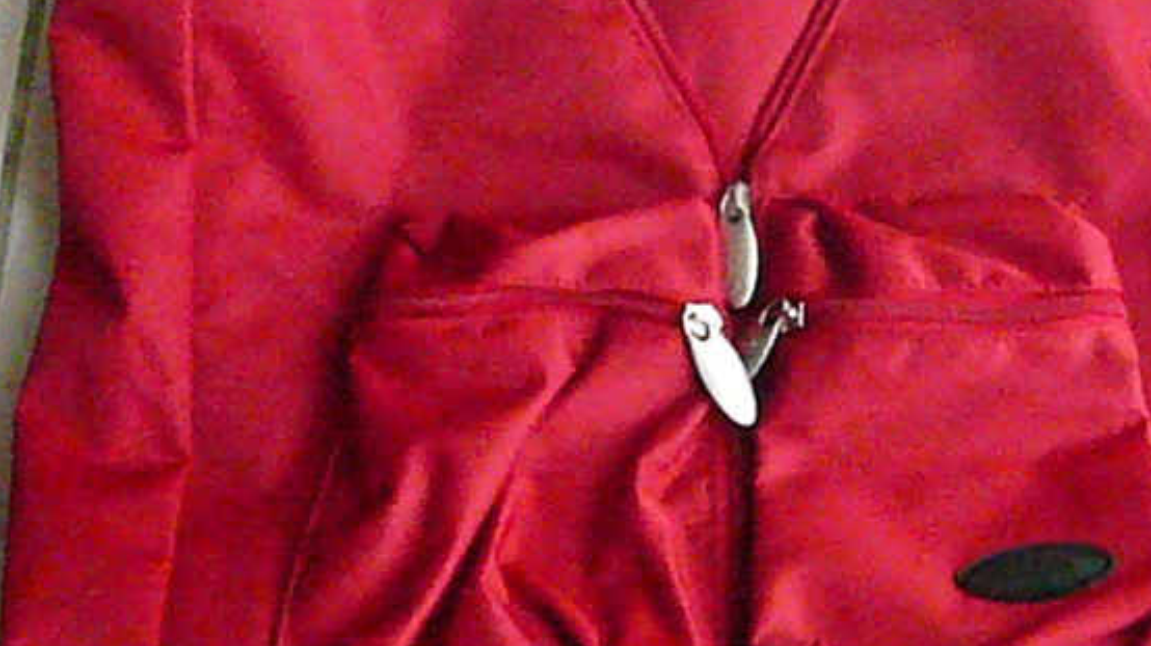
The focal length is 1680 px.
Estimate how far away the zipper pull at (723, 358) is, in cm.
44.2
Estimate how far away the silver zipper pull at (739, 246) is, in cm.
45.4
